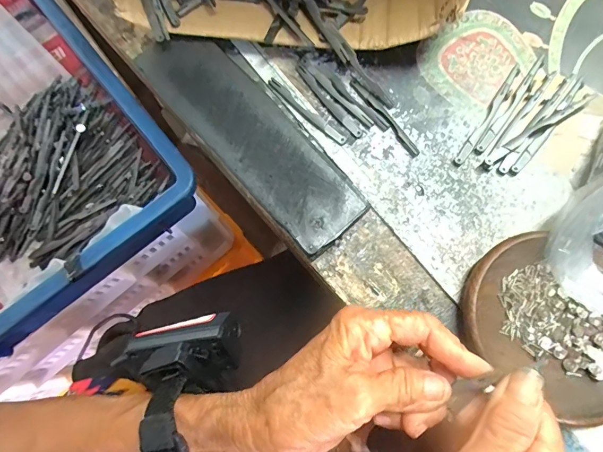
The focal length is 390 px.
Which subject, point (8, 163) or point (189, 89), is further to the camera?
point (8, 163)

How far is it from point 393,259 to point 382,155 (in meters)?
0.079

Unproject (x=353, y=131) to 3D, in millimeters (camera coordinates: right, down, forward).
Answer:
(40, -72, 300)

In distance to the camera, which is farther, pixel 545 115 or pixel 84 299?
pixel 84 299

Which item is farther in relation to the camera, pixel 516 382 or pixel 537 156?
pixel 537 156

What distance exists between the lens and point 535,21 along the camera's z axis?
326 millimetres

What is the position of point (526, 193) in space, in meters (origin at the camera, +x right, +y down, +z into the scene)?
(0.163, -0.024, 0.286)

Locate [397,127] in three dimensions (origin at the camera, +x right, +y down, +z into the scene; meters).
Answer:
(0.073, -0.075, 0.299)

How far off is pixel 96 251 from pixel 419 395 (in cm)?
26.2

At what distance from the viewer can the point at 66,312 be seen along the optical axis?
461 mm

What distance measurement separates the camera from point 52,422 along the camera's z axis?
233mm

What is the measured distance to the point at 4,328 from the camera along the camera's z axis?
310 millimetres

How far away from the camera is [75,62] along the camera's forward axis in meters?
0.433

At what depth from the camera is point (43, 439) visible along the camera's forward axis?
229 mm

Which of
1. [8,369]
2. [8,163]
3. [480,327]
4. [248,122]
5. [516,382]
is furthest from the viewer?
[8,369]

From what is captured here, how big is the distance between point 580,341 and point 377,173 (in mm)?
170

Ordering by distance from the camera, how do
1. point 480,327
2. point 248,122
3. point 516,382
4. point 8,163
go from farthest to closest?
point 8,163, point 248,122, point 480,327, point 516,382

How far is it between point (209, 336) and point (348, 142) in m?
0.170

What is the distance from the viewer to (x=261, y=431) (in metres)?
0.190

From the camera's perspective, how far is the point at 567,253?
23.5 centimetres

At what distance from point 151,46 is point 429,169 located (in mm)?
238

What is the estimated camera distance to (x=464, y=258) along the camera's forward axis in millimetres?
274

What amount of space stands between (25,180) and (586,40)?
1.667 ft
